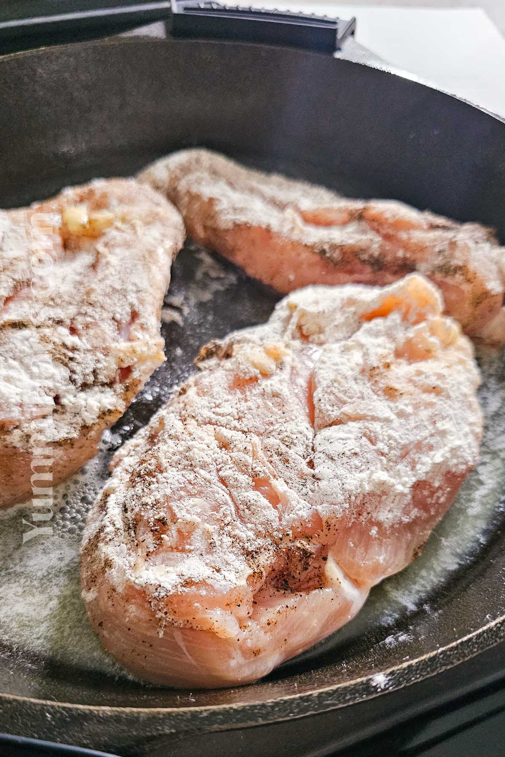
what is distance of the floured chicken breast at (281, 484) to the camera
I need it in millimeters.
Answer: Roughly 239 mm
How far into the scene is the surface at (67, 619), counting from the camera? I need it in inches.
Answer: Roughly 9.7 in
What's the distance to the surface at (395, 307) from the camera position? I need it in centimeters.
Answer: Roughly 28.2 cm
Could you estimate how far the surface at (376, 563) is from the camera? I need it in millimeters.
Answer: Roughly 240 mm
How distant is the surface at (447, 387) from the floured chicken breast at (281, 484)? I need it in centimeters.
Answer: Roughly 6.5 cm
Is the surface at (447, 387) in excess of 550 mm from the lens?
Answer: No
